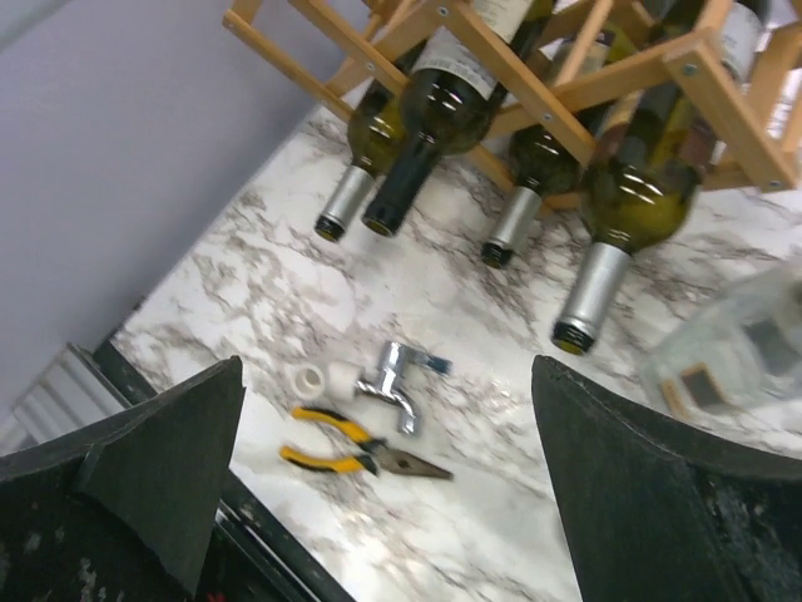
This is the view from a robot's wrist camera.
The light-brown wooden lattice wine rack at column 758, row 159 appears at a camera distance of two hundred ninety-seven millimetres.
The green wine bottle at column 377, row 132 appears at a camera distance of four hundred forty-eight millimetres.
